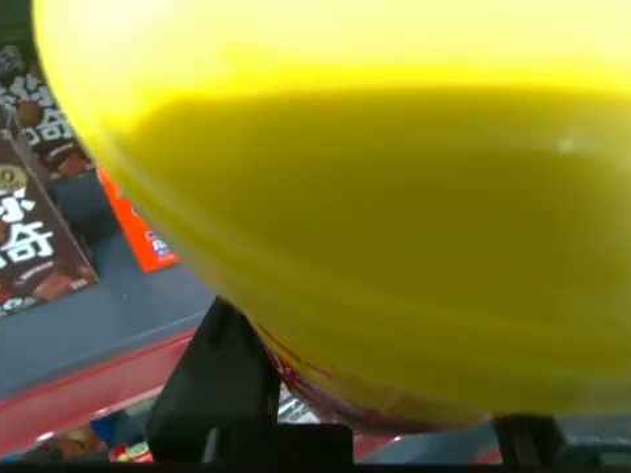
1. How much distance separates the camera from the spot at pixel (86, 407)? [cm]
32.8
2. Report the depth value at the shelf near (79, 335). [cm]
33.5
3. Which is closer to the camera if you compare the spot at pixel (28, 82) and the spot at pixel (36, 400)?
spot at pixel (36, 400)
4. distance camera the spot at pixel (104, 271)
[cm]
37.8
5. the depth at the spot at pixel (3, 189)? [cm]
28.5
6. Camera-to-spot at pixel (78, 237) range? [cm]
34.8
